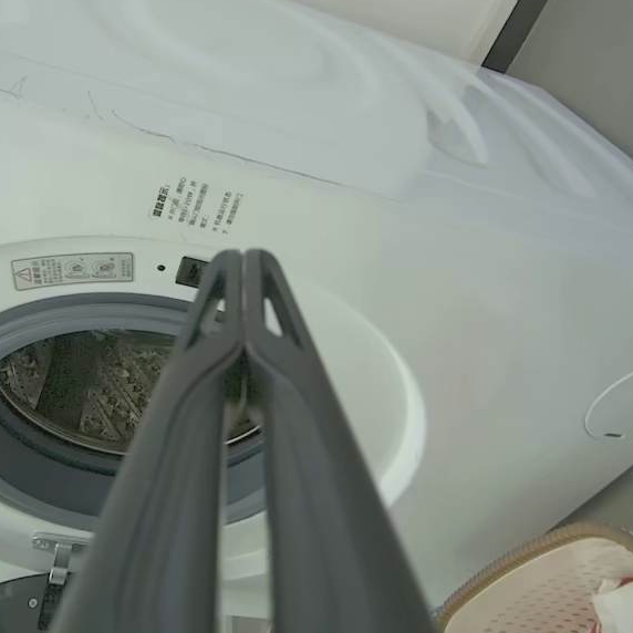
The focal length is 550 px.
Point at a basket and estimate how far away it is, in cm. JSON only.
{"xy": [522, 602], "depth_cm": 50.7}
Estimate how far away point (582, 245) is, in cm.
36.2
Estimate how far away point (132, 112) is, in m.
0.305
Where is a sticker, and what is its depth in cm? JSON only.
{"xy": [100, 267], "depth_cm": 36.7}
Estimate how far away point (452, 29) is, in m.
0.866
